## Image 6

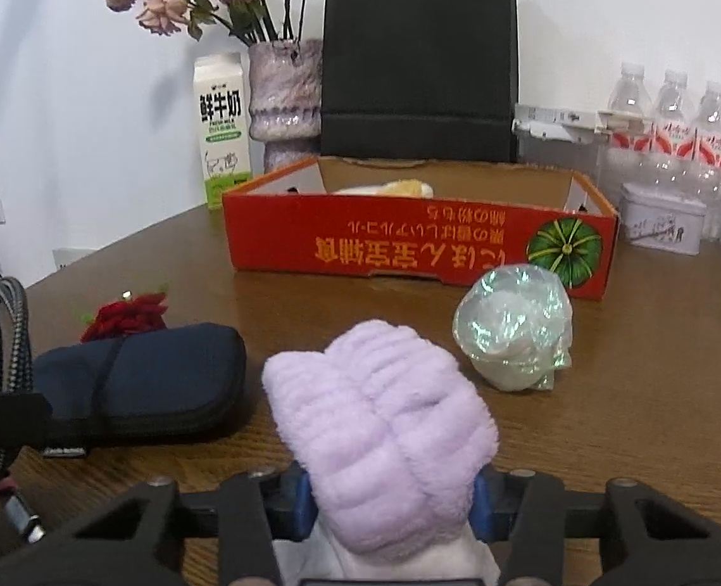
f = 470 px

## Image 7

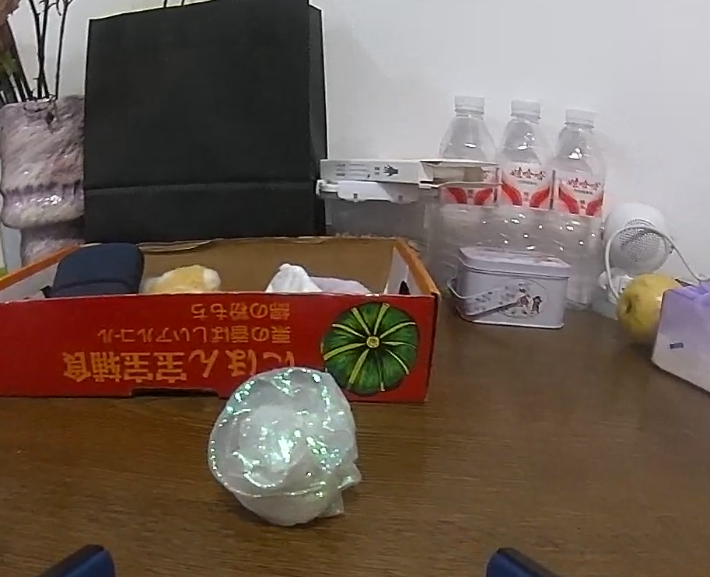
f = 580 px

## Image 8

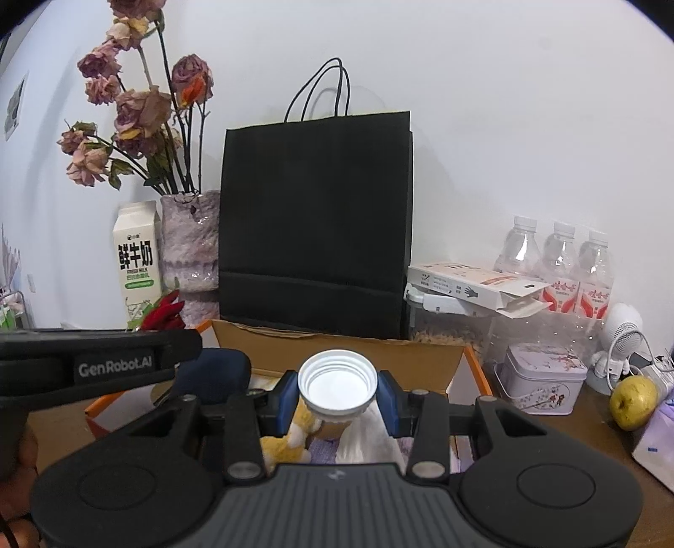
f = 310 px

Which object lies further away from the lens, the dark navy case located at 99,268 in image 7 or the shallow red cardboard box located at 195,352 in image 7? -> The dark navy case is more distant.
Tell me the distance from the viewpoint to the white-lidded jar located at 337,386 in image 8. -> Maybe 13.7 centimetres.
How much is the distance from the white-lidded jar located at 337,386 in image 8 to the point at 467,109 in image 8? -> About 42.1 centimetres apart.
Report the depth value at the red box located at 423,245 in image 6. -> 36.6 centimetres from the camera.
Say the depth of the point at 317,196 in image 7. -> It's about 56.5 centimetres away.
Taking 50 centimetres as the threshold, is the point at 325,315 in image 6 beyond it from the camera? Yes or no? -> No.
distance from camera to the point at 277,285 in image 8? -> I'd estimate 39.5 centimetres.
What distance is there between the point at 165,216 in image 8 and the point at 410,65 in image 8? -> It comes to 42.7 centimetres.
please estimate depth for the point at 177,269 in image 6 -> Maybe 44.4 centimetres.
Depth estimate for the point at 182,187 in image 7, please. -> Somewhere near 57.3 centimetres.
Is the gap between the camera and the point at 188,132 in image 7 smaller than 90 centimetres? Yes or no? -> Yes.
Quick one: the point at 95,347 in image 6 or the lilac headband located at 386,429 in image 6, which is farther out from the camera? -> That's the point at 95,347 in image 6.
